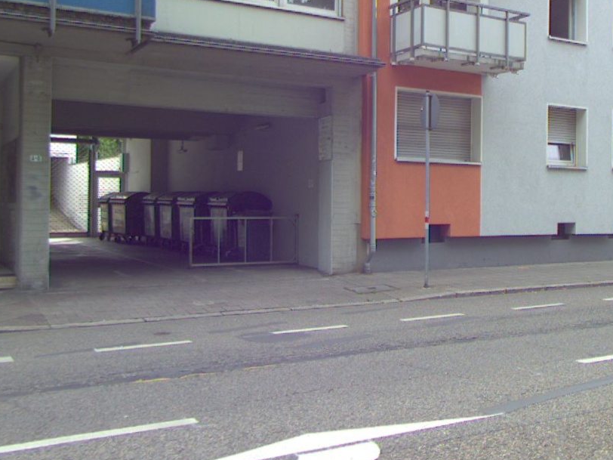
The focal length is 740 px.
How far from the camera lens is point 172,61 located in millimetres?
12239

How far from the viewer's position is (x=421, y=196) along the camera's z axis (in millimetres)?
14282

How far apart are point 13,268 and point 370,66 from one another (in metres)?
6.88

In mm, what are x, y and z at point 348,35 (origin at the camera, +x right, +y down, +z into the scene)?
(789, -3504, 13738)

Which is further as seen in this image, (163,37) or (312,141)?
(312,141)

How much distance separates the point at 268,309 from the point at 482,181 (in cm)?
688

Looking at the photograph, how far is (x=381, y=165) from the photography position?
14.0 meters

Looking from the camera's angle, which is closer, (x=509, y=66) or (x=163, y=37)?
(x=163, y=37)

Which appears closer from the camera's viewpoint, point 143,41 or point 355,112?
point 143,41

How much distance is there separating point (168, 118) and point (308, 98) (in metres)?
4.79

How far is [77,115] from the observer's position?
54.5ft

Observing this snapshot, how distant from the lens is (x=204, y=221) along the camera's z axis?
57.0ft

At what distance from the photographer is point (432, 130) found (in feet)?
48.9

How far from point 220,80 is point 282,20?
5.01 feet

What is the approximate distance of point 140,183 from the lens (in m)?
23.5

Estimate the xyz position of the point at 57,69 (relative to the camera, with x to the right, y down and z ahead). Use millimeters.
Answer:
(-3912, -2437, 11947)

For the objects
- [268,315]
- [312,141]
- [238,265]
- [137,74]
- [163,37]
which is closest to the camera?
[268,315]

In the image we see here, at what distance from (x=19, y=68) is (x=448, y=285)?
24.0 feet

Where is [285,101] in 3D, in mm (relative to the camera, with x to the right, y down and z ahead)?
(-370, -2302, 13807)

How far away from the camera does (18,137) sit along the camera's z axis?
11.2 meters

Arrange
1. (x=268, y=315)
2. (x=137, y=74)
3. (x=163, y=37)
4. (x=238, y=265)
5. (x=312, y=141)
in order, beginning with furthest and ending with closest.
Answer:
1. (x=312, y=141)
2. (x=238, y=265)
3. (x=137, y=74)
4. (x=163, y=37)
5. (x=268, y=315)

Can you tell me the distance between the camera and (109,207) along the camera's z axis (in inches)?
868

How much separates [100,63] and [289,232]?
17.0 ft
